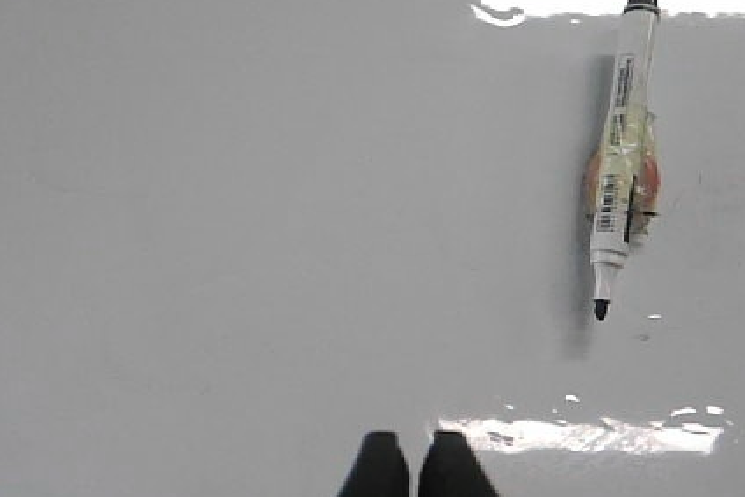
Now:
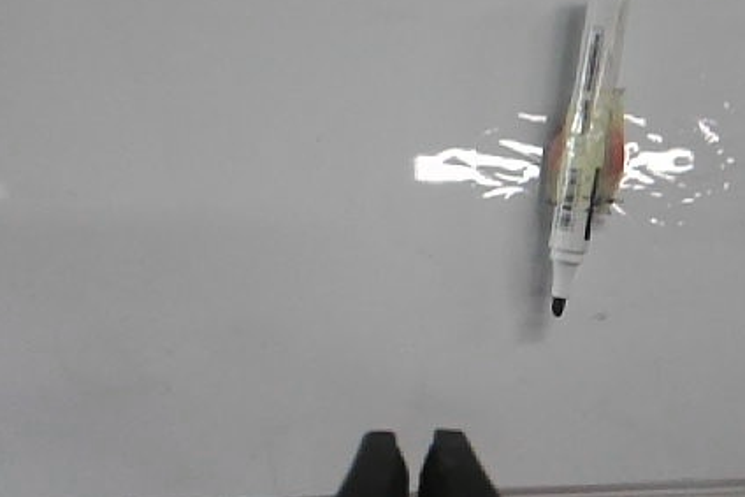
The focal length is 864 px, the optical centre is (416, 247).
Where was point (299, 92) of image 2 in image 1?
[355, 117]
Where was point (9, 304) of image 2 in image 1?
[61, 296]
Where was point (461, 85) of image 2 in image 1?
[503, 117]
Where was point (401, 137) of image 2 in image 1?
[447, 160]
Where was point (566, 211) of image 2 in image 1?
[606, 214]
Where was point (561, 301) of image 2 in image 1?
[604, 302]
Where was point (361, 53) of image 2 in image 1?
[412, 88]
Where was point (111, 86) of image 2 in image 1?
[185, 106]
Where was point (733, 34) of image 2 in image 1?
out of view
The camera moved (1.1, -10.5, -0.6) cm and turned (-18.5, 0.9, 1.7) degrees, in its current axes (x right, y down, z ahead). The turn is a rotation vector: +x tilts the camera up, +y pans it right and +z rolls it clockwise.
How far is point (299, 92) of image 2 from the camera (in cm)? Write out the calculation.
In image 1: (355, 117)
Lens distortion: small
Without the rotation = (355, 117) rotated by (18.5, -0.9, -1.7) degrees = (325, -192)
Shift in y = -192 − 92 = -284 px
Pixels from centre = -192 − 247 = -439 px
Depth = (focal length × move down − pixels from centre × move ahead) / shift = (864 × (-10.5) − (-439) × (-0.6)) / (-284) = (-9072 − 263.4) / (-284) = -9335.4 / (-284) = 32.9 cm
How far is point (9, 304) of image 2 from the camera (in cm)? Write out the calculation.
In image 1: (61, 296)
Lens distortion: small
Without the rotation = (61, 296) rotated by (18.5, -0.9, -1.7) degrees = (30, 22)
Shift in y = 22 − 304 = -282 px
Pixels from centre = 22 − 247 = -225 px
Depth = (focal length × move down − pixels from centre × move ahead) / shift = (864 × (-10.5) − (-225) × (-0.6)) / (-282) = (-9072 − 135) / (-282) = -9207 / (-282) = 32.6 cm
